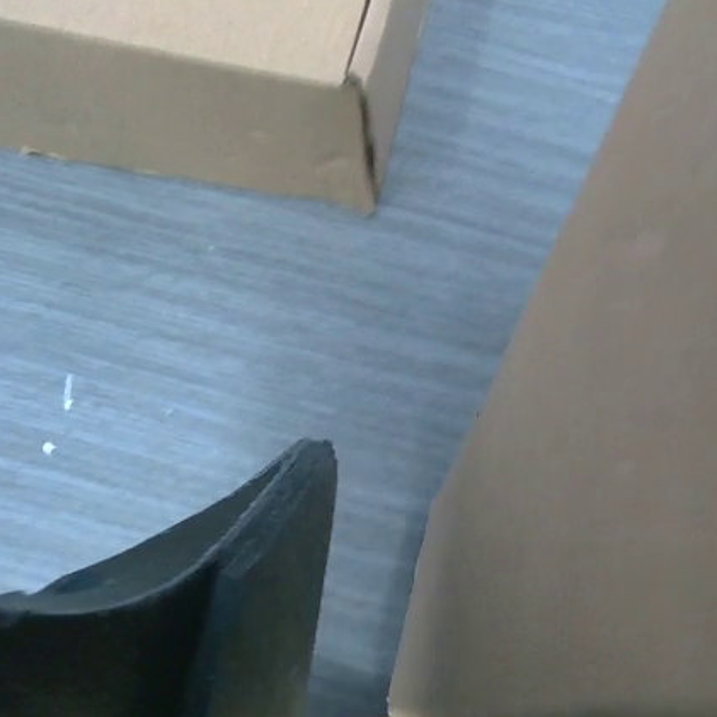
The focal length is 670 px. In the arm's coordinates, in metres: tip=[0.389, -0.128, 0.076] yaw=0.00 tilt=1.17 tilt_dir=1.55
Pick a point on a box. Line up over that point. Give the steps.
Box: pixel (242, 79)
Where the gripper would land: (436, 495)
Error right in the picture ~ -0.054 m
Error up in the picture ~ 0.100 m
Picture right, in the arm's axes = (cos(yaw), sin(yaw)) = (cos(0.00), sin(0.00)) = (1.000, 0.000)
Picture up, in the arm's axes = (-sin(yaw), cos(yaw)) = (0.000, 1.000)
Move = error right * picture right + error up * picture up = -0.054 * (1.000, 0.000) + 0.100 * (0.000, 1.000) = (-0.054, 0.100) m
Goal = tip + move = (0.389, -0.128) + (-0.054, 0.100) = (0.335, -0.028) m
Length of the move = sqrt((-0.054)**2 + 0.100**2) = 0.114 m
Already lined up (within 0.02 m)? 0.114 >= 0.02, so no
